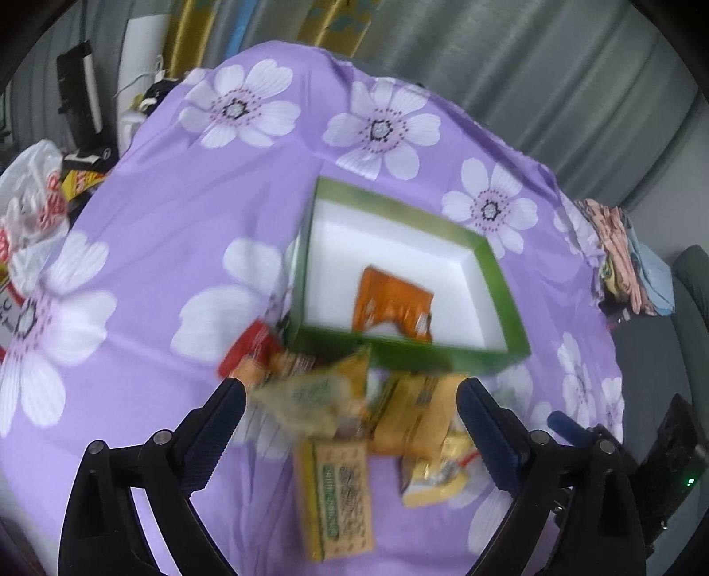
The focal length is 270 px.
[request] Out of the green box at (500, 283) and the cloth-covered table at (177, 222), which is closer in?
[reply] cloth-covered table
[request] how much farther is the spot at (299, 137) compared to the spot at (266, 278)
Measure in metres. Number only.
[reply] 0.19
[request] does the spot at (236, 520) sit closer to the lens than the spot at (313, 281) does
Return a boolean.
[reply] True
